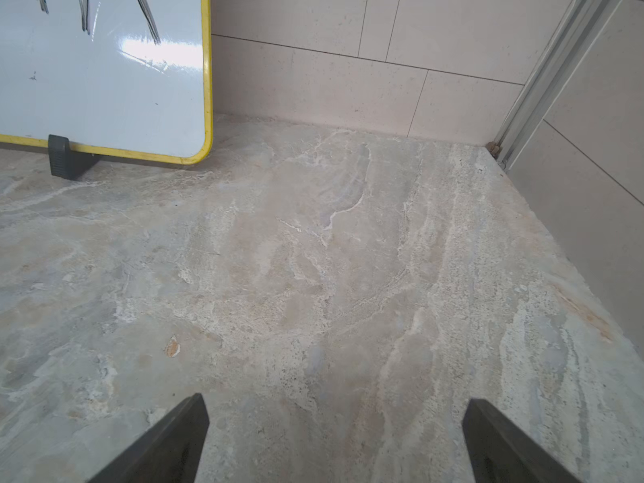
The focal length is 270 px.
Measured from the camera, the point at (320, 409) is 15.4cm away.
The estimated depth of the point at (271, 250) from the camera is 22.9cm.
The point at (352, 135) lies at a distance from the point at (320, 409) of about 32.1cm.
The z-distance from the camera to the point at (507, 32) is 33.9cm.
